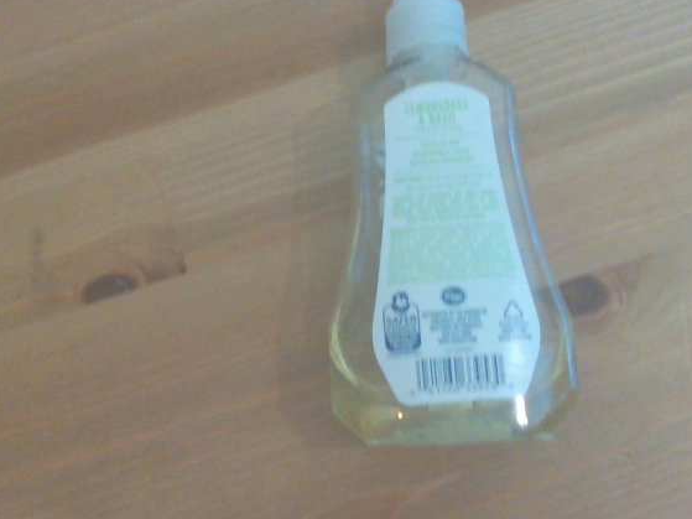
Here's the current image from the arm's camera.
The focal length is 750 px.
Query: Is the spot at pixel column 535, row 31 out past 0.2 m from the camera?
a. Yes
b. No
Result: a. Yes
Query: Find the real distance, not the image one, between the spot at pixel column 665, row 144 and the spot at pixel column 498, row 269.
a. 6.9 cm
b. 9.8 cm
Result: b. 9.8 cm
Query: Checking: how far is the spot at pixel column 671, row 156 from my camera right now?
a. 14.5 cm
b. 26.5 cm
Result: b. 26.5 cm
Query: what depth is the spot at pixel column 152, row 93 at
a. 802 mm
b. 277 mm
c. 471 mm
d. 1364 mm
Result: b. 277 mm
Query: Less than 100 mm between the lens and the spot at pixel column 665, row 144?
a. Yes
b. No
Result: b. No
